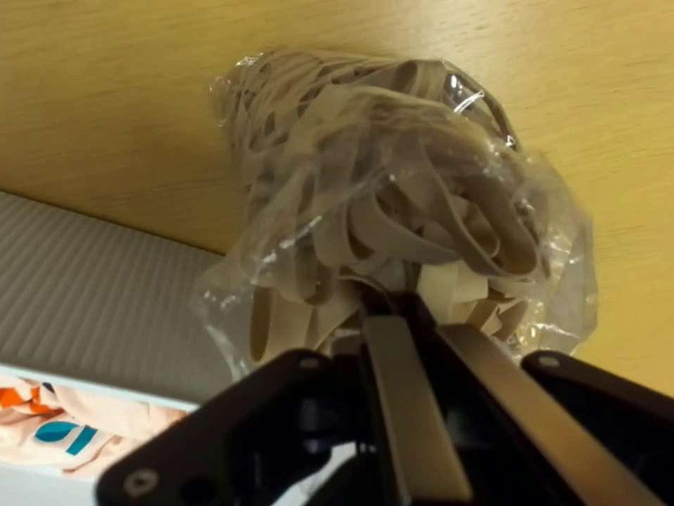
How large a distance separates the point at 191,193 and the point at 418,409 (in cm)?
28.2

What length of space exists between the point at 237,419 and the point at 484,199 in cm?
8.7

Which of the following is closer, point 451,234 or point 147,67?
point 451,234

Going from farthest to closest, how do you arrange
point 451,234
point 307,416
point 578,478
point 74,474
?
point 74,474 > point 451,234 > point 307,416 > point 578,478

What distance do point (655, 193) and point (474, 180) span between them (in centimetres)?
33.2

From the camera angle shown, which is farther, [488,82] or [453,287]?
[488,82]

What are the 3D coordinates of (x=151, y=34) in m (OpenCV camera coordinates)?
(-0.107, -0.126, 0.291)

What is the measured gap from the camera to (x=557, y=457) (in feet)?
0.274

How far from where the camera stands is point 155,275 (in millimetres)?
305

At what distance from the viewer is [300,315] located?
0.159 meters

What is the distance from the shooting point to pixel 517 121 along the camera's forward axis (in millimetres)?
356

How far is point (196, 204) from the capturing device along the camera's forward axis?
1.146 ft

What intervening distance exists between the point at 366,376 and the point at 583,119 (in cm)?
31.8

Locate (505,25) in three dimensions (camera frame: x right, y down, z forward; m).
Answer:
(0.102, -0.138, 0.322)

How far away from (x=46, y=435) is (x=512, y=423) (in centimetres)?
38.1

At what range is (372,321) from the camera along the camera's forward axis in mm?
139

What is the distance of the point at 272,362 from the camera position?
118 mm

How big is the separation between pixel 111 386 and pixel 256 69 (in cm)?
18.2

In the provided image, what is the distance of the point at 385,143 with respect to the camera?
0.140m

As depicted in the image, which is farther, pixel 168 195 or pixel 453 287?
pixel 168 195

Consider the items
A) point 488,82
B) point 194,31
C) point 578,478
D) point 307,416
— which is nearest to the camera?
point 578,478

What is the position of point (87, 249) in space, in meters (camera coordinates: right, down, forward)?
(-0.149, -0.002, 0.299)

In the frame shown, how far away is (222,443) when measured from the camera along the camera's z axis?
0.089 m
